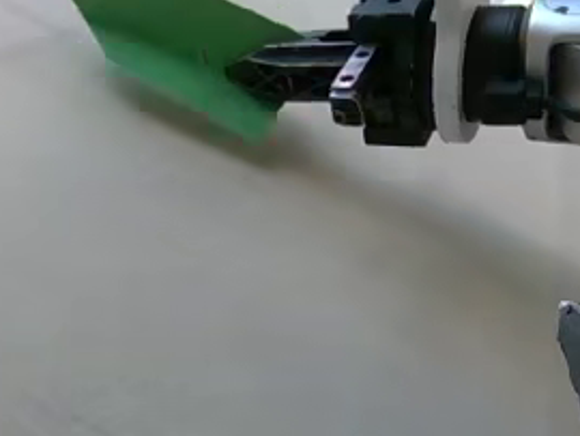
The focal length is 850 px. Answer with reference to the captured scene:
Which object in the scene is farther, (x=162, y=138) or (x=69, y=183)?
(x=162, y=138)

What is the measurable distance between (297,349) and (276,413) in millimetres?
36

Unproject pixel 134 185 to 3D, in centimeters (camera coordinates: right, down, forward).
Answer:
(-6.5, -1.3, 34.8)

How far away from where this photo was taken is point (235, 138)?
1.362 ft

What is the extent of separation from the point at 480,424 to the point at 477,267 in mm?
107

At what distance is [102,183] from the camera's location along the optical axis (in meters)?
0.342

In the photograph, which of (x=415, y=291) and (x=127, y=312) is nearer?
(x=127, y=312)

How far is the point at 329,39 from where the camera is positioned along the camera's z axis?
408mm

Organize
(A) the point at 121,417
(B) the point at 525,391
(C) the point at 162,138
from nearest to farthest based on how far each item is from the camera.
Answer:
(A) the point at 121,417
(B) the point at 525,391
(C) the point at 162,138

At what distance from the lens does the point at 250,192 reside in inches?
14.87

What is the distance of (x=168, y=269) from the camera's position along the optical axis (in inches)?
12.17

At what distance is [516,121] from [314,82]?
92 millimetres

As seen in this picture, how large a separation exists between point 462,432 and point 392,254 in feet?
0.338

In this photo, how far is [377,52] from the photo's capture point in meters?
0.379

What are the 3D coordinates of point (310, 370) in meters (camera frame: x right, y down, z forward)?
(0.007, 0.052, 0.289)

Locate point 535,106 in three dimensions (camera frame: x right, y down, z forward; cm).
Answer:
(10.3, -4.7, 37.3)

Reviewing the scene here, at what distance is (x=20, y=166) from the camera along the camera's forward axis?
1.087ft

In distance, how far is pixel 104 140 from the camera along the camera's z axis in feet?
1.215

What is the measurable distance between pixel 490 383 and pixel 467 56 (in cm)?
14.2

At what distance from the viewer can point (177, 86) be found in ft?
1.375

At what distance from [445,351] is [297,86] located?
15.2 cm

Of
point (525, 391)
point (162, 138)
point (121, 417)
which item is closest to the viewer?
point (121, 417)
